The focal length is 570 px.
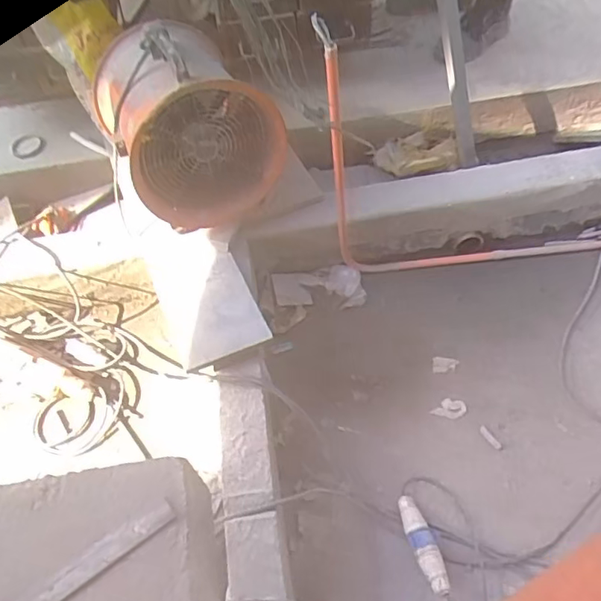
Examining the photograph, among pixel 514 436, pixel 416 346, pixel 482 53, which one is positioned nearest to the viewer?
pixel 514 436

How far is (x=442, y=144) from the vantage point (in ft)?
6.080

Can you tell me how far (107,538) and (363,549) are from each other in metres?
0.839

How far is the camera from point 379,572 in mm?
1223

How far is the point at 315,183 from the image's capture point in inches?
58.26

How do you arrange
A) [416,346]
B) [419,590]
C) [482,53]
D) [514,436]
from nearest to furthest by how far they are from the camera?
[419,590], [514,436], [416,346], [482,53]

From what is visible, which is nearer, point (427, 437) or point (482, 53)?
point (427, 437)

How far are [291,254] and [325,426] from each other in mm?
472

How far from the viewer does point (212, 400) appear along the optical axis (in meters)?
1.421

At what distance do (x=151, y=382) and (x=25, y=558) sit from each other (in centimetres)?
95.8

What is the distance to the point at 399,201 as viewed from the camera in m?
1.507

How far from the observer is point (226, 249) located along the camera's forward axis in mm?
1407

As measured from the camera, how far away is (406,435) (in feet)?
4.509

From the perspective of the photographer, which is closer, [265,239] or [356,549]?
[356,549]

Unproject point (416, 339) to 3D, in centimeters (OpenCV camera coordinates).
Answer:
(30.6, 10.3, 151.1)

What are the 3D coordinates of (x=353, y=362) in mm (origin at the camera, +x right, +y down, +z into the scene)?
(137, 162, 1486)

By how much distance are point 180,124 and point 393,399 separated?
2.677 feet

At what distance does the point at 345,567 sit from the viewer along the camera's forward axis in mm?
1228

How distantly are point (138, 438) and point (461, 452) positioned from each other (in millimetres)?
783

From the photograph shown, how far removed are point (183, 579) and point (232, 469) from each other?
63.4 centimetres

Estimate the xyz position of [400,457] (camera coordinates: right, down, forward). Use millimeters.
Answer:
(234, 369, 1343)

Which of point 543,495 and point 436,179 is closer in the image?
point 543,495

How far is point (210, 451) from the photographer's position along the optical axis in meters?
1.351
